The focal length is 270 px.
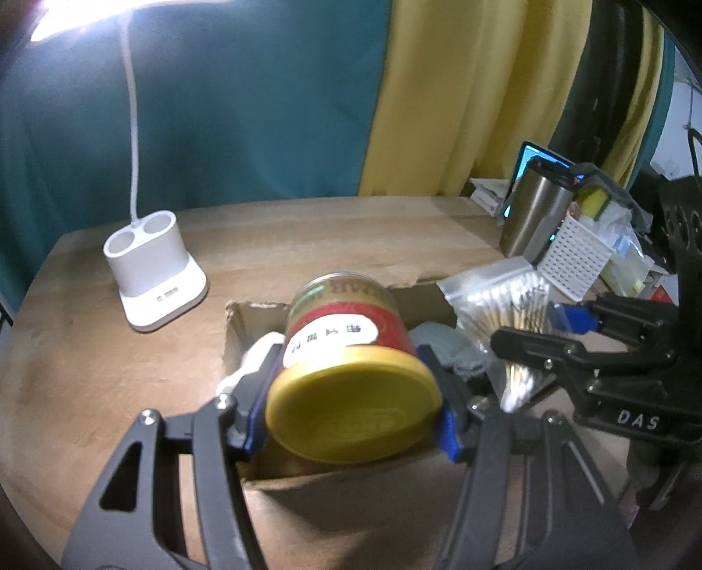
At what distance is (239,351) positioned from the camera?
6.93 inches

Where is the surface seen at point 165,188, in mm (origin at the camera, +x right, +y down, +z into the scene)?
(-290, -151, 332)

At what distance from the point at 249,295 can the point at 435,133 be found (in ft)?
1.23

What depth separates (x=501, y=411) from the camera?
0.07m

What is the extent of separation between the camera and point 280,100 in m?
0.29

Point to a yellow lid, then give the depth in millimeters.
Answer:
(351, 364), 67 millimeters

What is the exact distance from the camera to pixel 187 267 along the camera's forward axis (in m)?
0.27

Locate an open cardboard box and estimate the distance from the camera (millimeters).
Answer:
[246,316], 183 millimeters

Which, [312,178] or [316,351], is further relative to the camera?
[312,178]

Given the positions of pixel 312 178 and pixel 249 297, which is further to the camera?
pixel 312 178

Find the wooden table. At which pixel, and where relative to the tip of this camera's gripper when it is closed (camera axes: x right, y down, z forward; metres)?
(329, 237), offset (-0.027, -0.099, 0.234)

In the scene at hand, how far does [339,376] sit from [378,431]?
2.9cm

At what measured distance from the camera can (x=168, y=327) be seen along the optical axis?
22.5cm

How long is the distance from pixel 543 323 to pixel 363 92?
0.36 m

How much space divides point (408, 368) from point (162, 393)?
0.721 feet

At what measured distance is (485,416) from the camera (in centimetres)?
6.7

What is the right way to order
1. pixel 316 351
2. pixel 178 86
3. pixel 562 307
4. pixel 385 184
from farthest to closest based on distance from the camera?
1. pixel 385 184
2. pixel 178 86
3. pixel 562 307
4. pixel 316 351

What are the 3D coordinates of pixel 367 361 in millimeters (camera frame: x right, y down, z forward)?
(5, 20, 67)

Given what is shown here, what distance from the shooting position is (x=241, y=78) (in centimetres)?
24.9

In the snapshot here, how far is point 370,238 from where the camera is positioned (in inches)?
14.70
